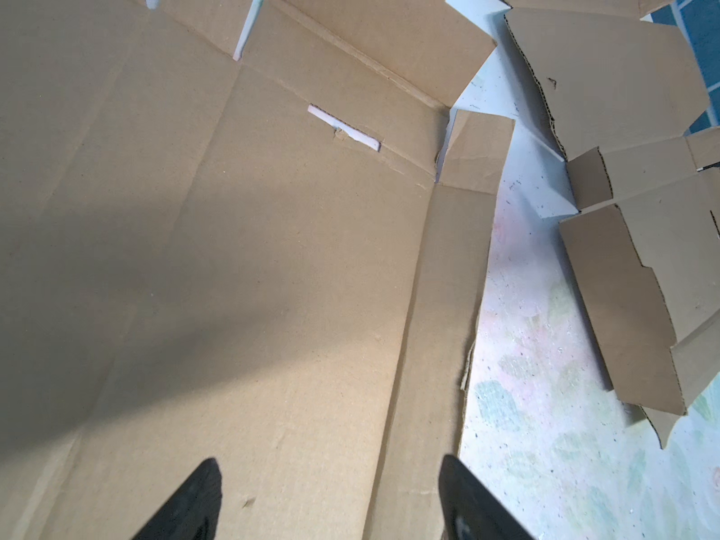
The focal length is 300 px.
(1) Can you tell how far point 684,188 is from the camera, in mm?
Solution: 446 millimetres
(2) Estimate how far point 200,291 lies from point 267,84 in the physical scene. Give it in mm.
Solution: 139 millimetres
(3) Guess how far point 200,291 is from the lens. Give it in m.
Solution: 0.160 metres
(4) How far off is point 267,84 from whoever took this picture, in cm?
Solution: 20.8 centimetres
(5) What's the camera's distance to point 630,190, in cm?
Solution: 38.7 centimetres
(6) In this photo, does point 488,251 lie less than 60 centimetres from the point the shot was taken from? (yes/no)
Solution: yes
